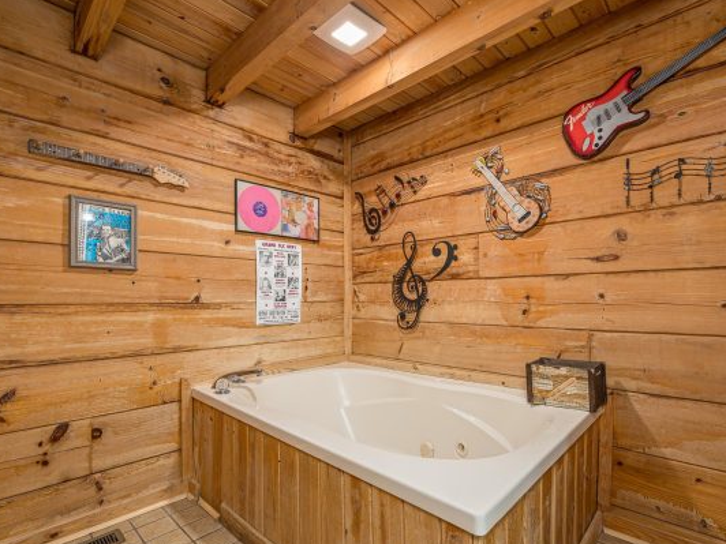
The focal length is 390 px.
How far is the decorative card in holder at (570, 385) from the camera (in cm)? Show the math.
Opposite edges: (525, 381), (606, 388)
Actual size ≈ 33.5 cm
Apparent size = √((606 - 525)² + (388 - 381)²) = 81 px
Depth = focal length · actual size / apparent size = 390 · 33.5 / 81 = 161.3 cm
